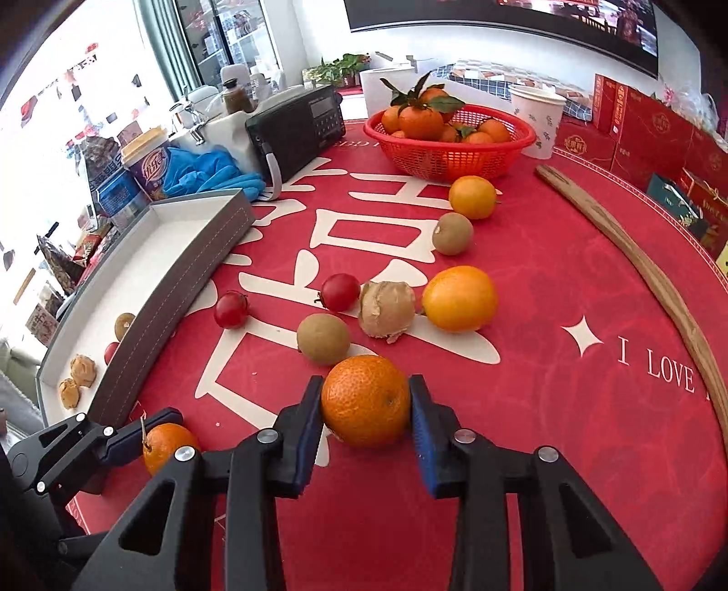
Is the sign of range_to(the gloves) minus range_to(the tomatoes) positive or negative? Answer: positive
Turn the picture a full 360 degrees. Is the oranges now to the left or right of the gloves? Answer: right
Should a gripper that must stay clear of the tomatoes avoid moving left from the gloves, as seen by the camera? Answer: no
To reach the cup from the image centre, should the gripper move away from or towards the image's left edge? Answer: away from
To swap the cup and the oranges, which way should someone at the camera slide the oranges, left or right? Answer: right
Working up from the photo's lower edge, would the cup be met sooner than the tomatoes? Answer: no
